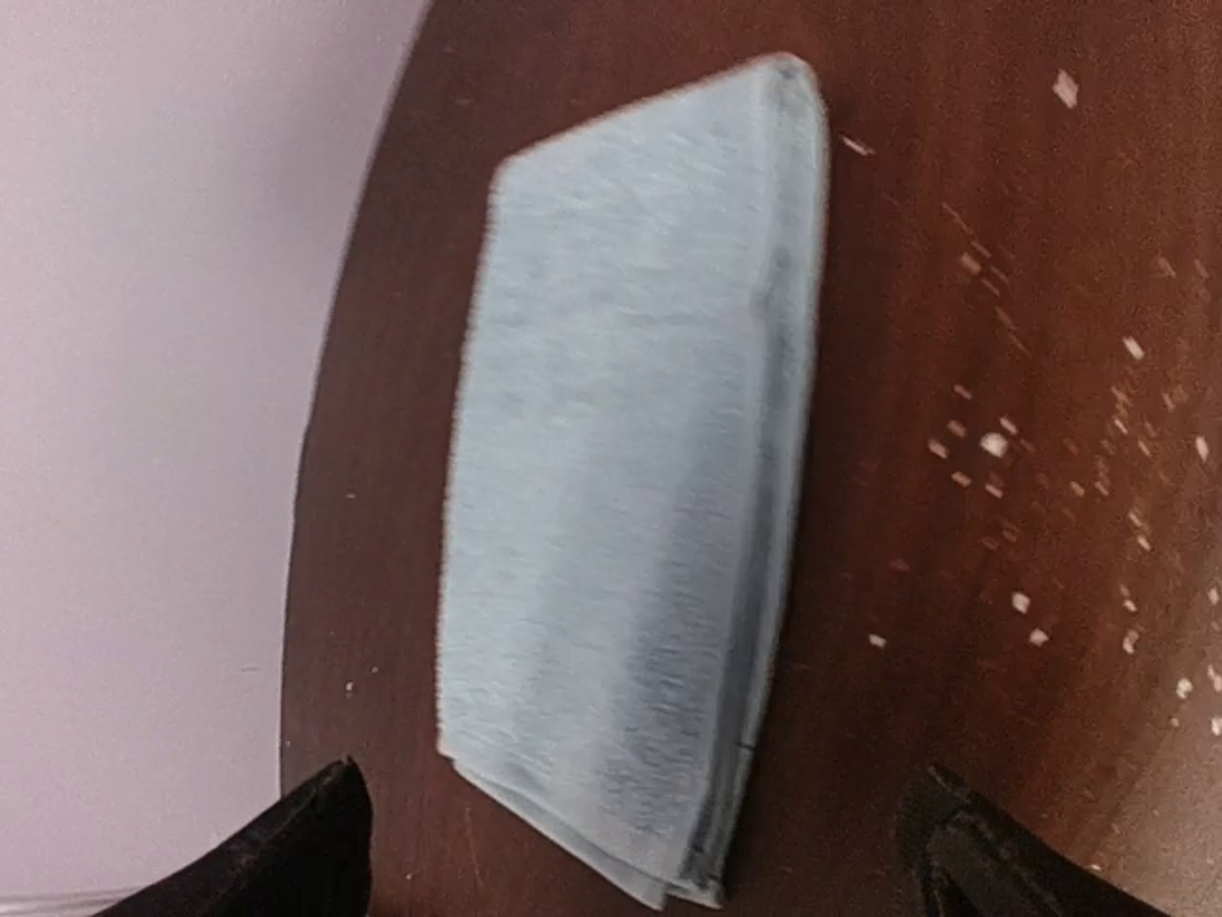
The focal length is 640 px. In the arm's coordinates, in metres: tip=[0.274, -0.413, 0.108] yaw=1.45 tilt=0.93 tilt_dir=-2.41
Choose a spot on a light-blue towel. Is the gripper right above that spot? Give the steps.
Light-blue towel: pixel (638, 367)
Where the gripper would land: (883, 704)
Offset right in the image: about -0.079 m
Offset up in the image: about 0.106 m
Image right, in the arm's axes = (cos(yaw), sin(yaw)) = (cos(1.45), sin(1.45)) = (0.121, 0.993)
Image up, in the arm's axes = (-sin(yaw), cos(yaw)) = (-0.993, 0.121)
Move = offset right * image right + offset up * image up = -0.079 * (0.121, 0.993) + 0.106 * (-0.993, 0.121) = (-0.115, -0.066) m
New position = tip + move = (0.274, -0.413) + (-0.115, -0.066) = (0.159, -0.479) m
Distance to move = sqrt((-0.115)^2 + (-0.066)^2) = 0.133 m
Lined up (within 0.02 m)? 0.133 >= 0.02, so no
